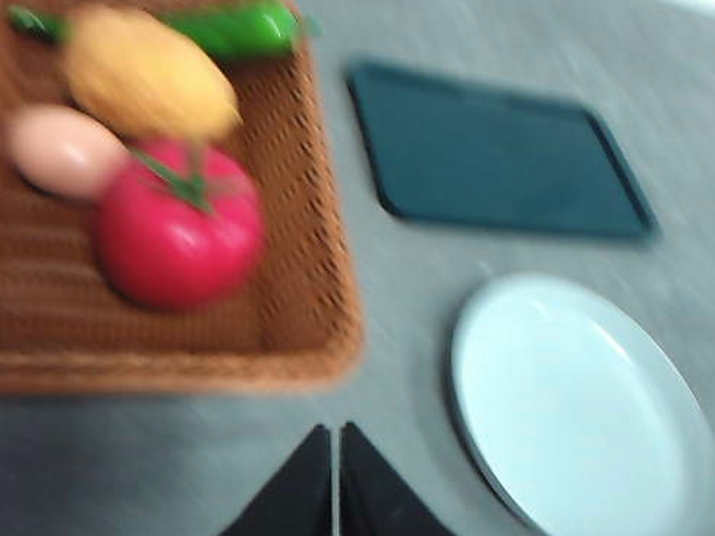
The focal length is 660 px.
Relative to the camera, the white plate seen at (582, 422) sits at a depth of 16.6in.
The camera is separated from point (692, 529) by 15.7in.
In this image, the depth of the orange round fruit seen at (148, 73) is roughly 13.6in.
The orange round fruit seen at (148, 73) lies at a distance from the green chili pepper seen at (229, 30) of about 2.9in.
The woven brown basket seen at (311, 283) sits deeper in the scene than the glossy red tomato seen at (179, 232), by 2.1in.
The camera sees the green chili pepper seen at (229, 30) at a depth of 15.7in.
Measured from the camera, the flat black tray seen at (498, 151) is 21.9in away.
